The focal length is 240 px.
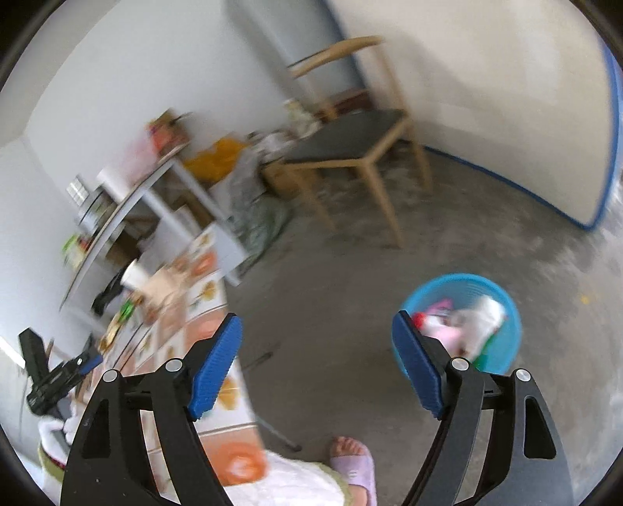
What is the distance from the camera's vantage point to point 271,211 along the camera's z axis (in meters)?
1.26

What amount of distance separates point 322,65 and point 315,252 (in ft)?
4.00

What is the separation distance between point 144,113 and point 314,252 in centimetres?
193.9

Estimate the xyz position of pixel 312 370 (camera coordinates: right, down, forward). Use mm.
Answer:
(-20, 360, 687)

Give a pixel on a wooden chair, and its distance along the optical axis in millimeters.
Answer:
[351,152], 601 millimeters

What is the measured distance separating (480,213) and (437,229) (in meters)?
0.19

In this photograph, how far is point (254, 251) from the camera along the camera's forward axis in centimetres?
122.1

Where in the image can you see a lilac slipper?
[356, 467]

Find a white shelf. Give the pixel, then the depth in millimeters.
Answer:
(156, 202), 814 millimeters

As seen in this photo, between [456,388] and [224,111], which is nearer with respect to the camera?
[456,388]

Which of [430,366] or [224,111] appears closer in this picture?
[430,366]

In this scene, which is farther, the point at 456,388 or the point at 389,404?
the point at 389,404

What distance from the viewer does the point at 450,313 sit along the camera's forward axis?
45.4 centimetres

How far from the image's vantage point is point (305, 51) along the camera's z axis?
1110 mm

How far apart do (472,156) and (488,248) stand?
48.5 cm

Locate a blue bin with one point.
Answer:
(497, 346)

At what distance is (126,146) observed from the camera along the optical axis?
2.213 ft

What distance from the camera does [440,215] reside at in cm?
83.2

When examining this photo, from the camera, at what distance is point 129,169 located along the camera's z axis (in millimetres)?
717

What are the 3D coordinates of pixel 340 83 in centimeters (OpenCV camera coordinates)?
(14.7, -114.4, 129.6)

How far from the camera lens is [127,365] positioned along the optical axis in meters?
0.34
